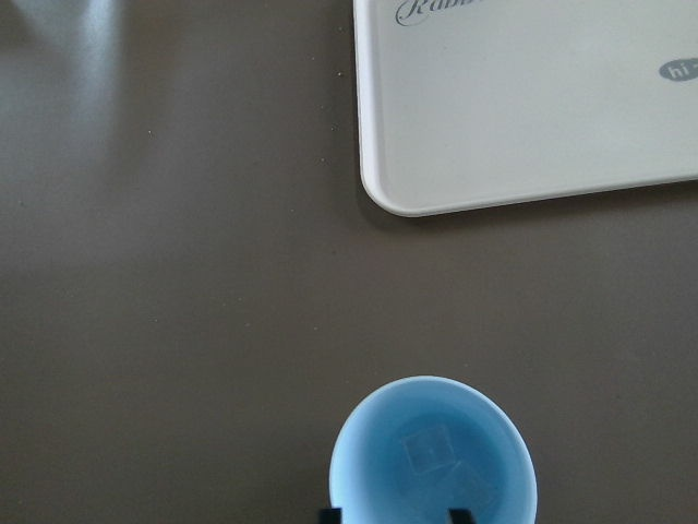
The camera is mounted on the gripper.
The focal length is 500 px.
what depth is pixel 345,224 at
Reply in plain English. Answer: The distance from the camera to pixel 345,224 is 13 in.
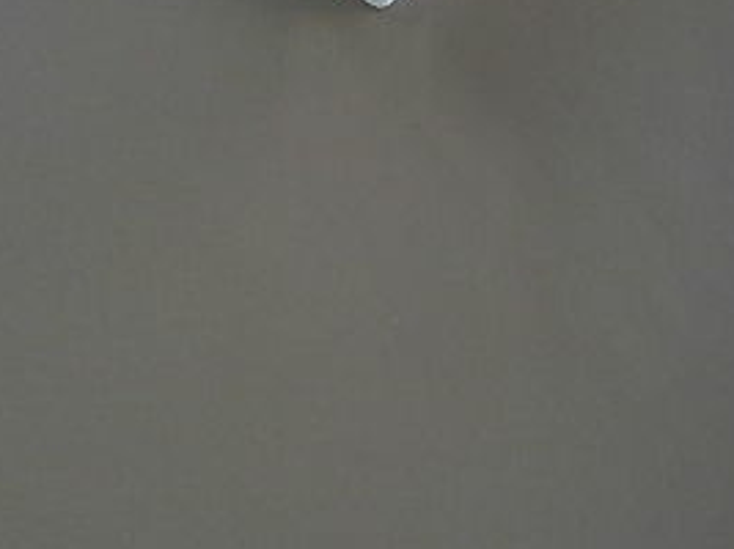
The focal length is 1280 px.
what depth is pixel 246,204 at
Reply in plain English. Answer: The distance from the camera to pixel 246,204 is 15 in.
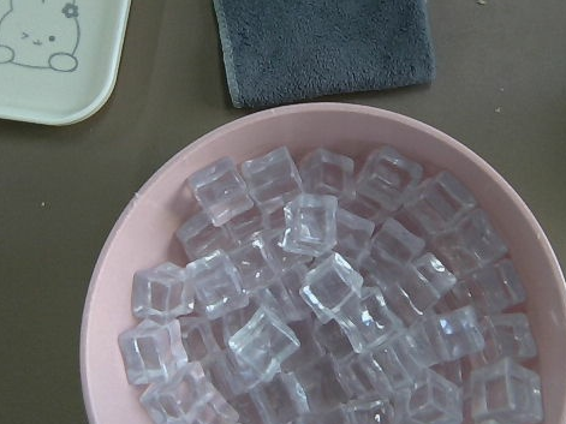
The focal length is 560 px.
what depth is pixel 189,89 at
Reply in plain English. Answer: The distance from the camera to pixel 189,89 is 14 in.
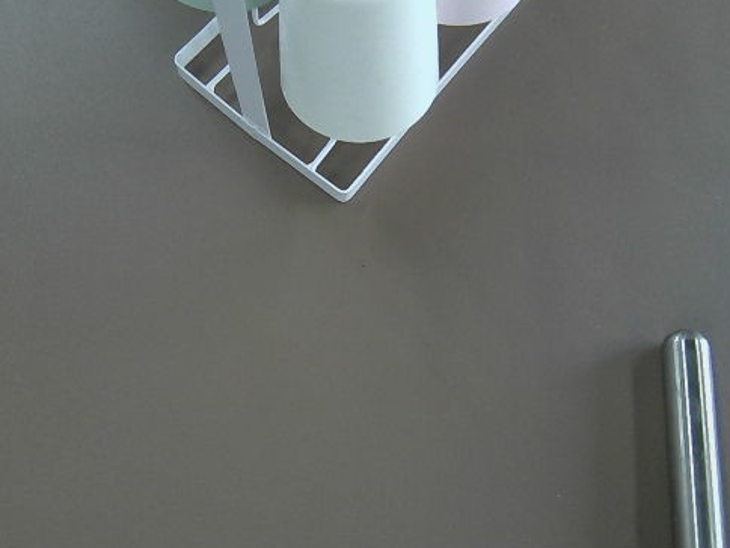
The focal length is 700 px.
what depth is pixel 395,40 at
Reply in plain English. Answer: The distance from the camera to pixel 395,40 is 11 in.
